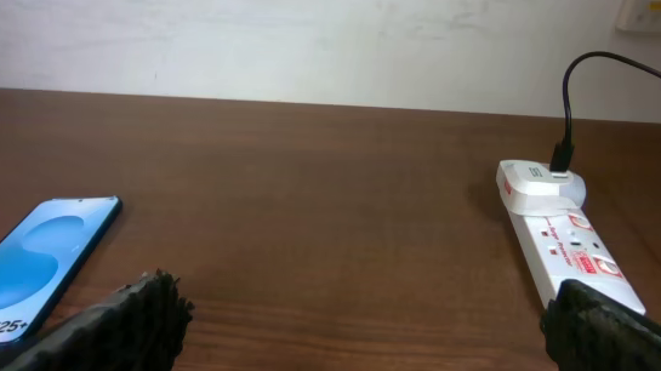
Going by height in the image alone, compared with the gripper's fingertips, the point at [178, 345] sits lower.
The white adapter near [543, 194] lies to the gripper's right.
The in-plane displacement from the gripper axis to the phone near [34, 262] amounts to 26.4 cm to the left and 13.5 cm down.
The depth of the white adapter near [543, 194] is 34.5 cm.
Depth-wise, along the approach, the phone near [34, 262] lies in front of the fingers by 16.9 cm.
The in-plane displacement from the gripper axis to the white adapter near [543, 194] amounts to 15.2 cm to the right and 10.6 cm down.
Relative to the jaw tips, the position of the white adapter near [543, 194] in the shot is higher.
